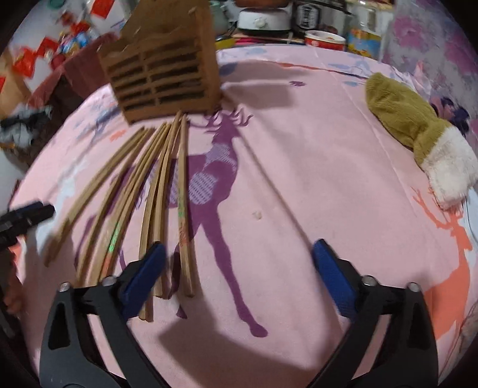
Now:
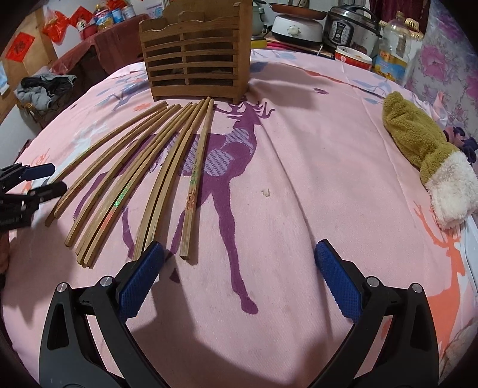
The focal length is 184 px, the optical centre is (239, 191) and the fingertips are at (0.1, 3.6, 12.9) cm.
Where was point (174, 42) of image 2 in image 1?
[136, 62]
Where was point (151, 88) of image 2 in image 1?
[123, 114]
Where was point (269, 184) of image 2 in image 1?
[258, 203]
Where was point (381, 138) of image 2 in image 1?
[369, 123]
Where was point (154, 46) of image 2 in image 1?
[117, 70]
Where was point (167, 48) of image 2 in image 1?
[130, 70]
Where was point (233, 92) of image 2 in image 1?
[205, 103]
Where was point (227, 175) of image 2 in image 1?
[213, 200]
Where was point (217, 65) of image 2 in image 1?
[184, 79]
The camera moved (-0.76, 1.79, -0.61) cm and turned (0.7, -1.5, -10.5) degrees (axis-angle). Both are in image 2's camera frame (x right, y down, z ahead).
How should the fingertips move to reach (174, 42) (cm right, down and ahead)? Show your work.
Match in image 1: (136, 62)
Lens distortion: too large to triangulate
Depth by eye ~ 16.4 cm
Right of the camera ~ -8.2 cm
Down from the camera ~ -18.7 cm
From the fingertips = (right, down, depth) - fingertips = (-8.2, -18.7, 16.4) - (0.1, 3.6, 12.9) = (-8.3, -22.3, 3.5) cm
Is that point where the fingertips would close? no
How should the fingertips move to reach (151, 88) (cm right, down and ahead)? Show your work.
Match in image 1: (123, 114)
Lens distortion: too large to triangulate
Depth by eye ~ 22.7 cm
Right of the camera ~ -13.5 cm
Down from the camera ~ -15.7 cm
From the fingertips = (right, down, depth) - fingertips = (-13.5, -15.7, 22.7) - (0.1, 3.6, 12.9) = (-13.6, -19.3, 9.8) cm
Is that point where the fingertips would close? no
